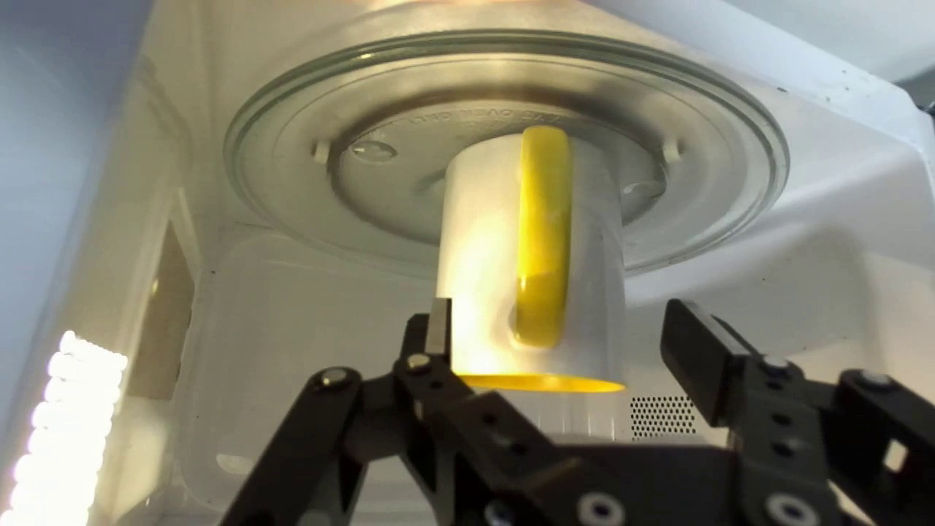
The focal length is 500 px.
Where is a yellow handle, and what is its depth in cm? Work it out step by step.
Pixel: (546, 147)
Endpoints: (540, 346), (547, 126)
Apparent size = √((547 - 540)² + (346 - 126)²) = 220 px
True size ≈ 8.3 cm
Depth = focal length × true size / apparent size = 500 × 8.3 / 220 = 18.9 cm
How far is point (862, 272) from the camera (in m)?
0.23
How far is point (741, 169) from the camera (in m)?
0.22
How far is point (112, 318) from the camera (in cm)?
11.1
